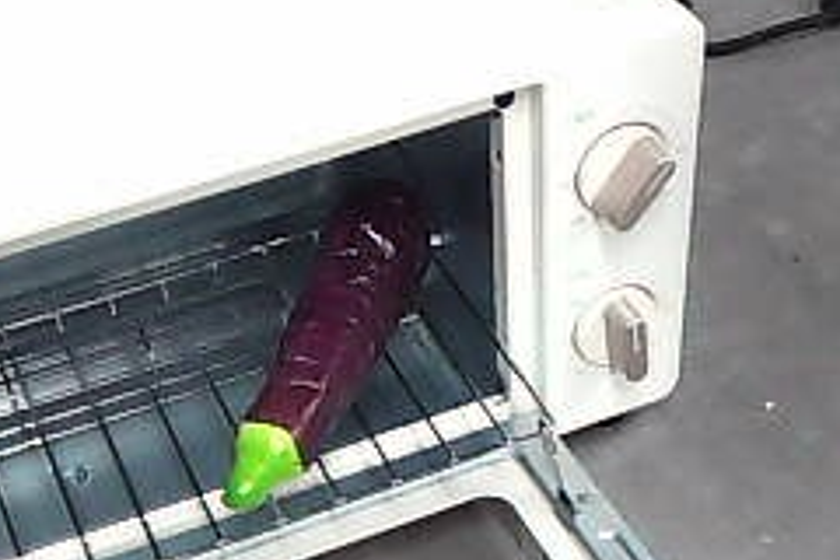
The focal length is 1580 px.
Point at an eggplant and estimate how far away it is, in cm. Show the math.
Pixel: (330, 320)
Opposite edges: (286, 333), (373, 369)
Size in pixels = √((373 - 286)² + (369 - 333)²) = 94 px
Physical size ≈ 3.7 cm
Depth = focal length × physical size / size in pixels = 1580 × 3.7 / 94 = 62.2 cm
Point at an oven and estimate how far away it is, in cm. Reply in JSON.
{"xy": [141, 43], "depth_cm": 57.1}
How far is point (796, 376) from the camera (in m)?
0.72
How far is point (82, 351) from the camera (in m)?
0.71
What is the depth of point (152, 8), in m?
0.59
